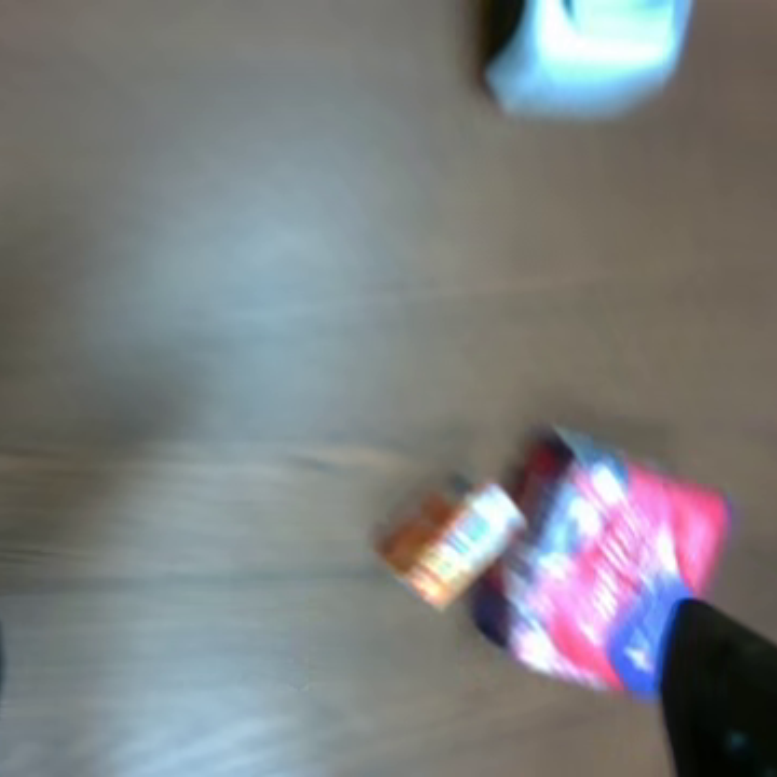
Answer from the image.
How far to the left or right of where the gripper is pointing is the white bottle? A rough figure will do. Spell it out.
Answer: Right fourteen centimetres.
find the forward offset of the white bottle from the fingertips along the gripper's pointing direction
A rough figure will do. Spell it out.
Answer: Thirty-four centimetres.
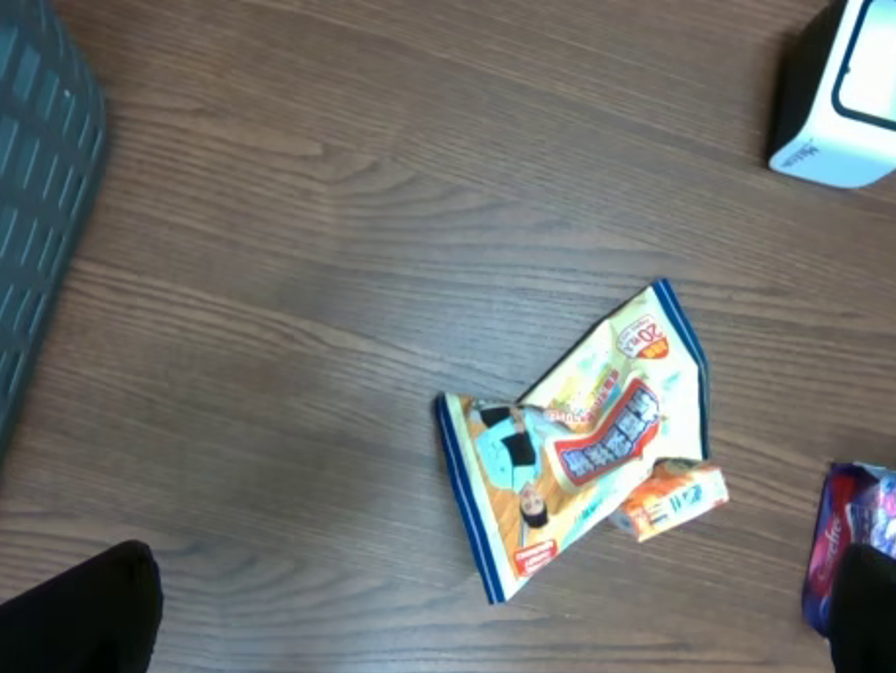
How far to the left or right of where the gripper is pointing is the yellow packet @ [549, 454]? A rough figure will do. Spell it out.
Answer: Right four centimetres.
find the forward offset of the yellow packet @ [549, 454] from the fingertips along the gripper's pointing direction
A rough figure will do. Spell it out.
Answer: Twenty-eight centimetres.
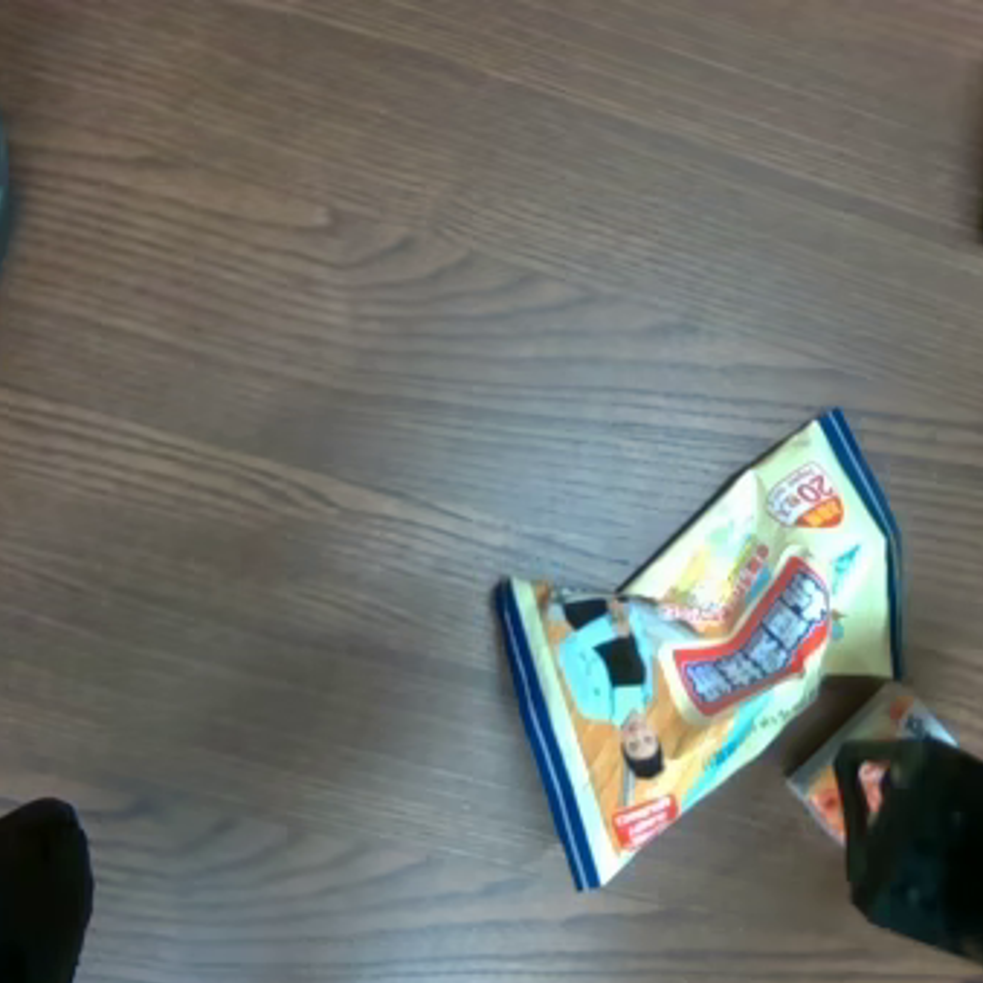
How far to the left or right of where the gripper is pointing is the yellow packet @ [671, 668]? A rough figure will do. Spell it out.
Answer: Right four centimetres.
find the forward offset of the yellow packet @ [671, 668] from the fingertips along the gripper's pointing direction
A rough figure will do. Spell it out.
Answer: Twenty-eight centimetres.
